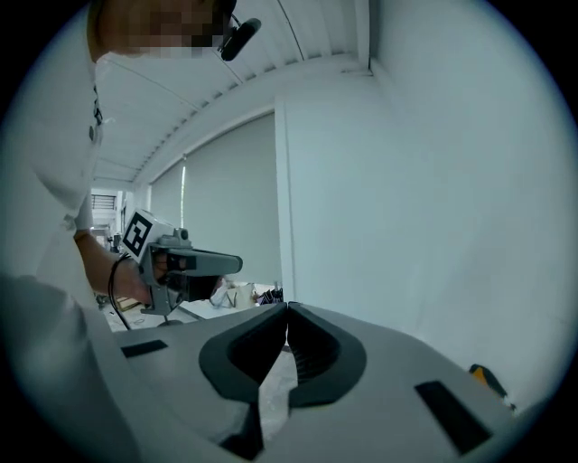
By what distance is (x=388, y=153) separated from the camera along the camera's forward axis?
87.8cm

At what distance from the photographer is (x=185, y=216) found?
6.274ft

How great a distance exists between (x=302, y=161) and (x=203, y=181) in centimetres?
153.5

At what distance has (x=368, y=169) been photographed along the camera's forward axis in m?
0.940

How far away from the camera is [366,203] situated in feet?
3.136

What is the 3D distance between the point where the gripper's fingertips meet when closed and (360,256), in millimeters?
1042

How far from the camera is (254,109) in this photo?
138.1 centimetres

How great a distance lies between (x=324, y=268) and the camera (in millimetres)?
1062

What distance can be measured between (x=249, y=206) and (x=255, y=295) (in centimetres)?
99.2

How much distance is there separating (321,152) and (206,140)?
1.853 m

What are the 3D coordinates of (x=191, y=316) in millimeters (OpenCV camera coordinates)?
(-1508, 1315, 1655)

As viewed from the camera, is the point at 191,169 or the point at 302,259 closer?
the point at 302,259

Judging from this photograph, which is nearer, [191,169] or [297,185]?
[297,185]

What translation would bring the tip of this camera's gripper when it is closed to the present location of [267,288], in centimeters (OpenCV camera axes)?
(-22.1, 56.9, 129.8)

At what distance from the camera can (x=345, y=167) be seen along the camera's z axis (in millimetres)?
1000

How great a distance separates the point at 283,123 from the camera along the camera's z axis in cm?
116.5

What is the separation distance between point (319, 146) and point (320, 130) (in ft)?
0.582

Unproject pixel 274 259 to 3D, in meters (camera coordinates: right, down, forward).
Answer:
(-0.152, 0.293, 1.381)

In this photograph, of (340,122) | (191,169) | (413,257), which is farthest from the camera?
(191,169)

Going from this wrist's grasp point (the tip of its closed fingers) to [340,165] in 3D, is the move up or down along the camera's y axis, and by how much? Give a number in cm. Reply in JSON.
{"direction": "up", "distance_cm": 59.0}

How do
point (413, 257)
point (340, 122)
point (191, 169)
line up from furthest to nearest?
point (191, 169), point (340, 122), point (413, 257)

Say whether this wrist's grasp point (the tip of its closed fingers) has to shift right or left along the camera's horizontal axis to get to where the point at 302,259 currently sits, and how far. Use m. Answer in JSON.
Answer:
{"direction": "right", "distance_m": 0.125}

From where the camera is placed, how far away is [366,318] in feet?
3.095

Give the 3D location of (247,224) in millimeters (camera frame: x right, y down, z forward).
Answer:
(-470, -77, 1492)

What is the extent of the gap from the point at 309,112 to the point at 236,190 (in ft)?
3.833

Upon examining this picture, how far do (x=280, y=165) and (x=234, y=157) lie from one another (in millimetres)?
818

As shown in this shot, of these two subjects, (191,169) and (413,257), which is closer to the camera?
(413,257)
